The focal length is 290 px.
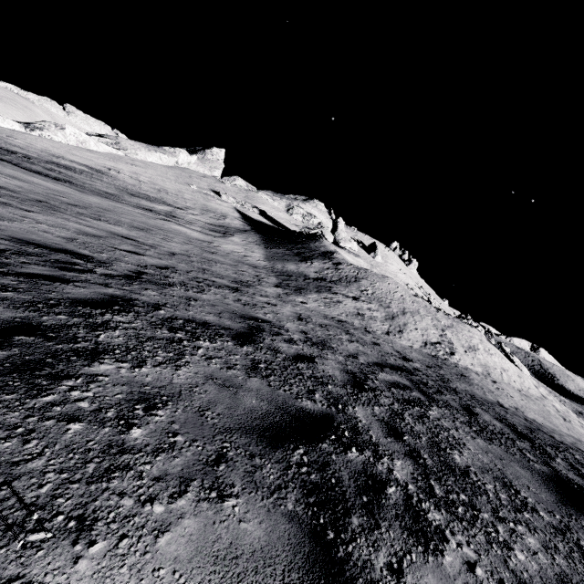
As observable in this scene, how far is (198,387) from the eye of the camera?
9.31 ft

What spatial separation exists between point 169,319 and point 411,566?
3.84 meters

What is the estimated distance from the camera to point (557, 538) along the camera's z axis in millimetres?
2738

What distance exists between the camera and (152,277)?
6.57 metres

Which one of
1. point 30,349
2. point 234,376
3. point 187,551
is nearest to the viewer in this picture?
point 187,551

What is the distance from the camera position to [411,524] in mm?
2143

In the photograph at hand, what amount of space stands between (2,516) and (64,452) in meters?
0.40

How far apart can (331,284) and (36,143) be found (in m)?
24.8

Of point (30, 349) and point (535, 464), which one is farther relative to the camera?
point (535, 464)

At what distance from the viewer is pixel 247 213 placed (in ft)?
119

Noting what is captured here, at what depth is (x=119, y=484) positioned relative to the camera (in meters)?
1.54

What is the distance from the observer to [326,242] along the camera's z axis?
27.3 m

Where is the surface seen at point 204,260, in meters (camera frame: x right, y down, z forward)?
(-3.44, -1.24, 11.54)

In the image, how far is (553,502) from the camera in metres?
3.51

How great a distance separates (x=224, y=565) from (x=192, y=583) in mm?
169

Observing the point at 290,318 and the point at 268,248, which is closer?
the point at 290,318

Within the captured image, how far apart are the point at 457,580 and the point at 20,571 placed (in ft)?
7.48

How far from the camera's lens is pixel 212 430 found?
90.0 inches

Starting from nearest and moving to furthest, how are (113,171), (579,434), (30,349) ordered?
(30,349) < (579,434) < (113,171)

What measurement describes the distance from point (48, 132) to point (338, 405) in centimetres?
3478

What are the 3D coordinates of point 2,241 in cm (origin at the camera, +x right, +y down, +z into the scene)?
(-486, -85, 490)

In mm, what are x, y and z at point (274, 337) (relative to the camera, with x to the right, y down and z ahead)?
(-362, 918, 5934)

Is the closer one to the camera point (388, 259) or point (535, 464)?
point (535, 464)
